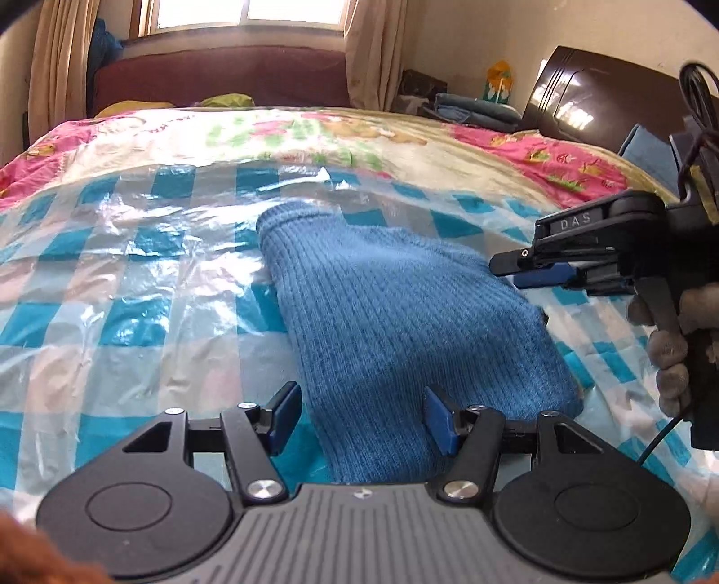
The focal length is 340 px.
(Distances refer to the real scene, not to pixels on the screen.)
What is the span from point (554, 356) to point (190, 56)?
7.091 feet

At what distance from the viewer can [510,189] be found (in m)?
0.601

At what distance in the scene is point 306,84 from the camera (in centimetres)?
158.5

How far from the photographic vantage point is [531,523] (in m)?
0.046

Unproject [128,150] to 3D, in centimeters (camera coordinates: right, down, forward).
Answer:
(-45.1, -31.2, 47.3)

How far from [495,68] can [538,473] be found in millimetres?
1992

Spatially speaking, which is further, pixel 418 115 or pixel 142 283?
pixel 418 115

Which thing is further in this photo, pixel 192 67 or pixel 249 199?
pixel 192 67

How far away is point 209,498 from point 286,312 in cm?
15.1

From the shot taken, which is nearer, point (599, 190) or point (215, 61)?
point (599, 190)

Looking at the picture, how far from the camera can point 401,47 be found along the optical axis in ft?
4.950

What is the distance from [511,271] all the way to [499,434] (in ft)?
0.542

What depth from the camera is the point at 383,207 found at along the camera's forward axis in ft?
1.235

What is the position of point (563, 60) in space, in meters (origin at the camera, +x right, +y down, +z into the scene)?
(0.872, -1.089, 0.936)

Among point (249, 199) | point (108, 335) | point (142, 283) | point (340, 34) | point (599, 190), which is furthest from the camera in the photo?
point (340, 34)

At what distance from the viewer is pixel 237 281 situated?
26.3 cm

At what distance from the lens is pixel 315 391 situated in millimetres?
162

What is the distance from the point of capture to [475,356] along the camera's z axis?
0.174 m

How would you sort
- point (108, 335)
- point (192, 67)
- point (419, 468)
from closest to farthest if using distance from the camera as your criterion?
point (419, 468) → point (108, 335) → point (192, 67)

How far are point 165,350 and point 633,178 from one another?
1009 mm

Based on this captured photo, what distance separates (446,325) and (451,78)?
2272mm

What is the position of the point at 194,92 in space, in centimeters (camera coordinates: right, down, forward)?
(-95.3, -124.8, 141.8)

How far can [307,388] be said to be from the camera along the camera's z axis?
16.5 centimetres
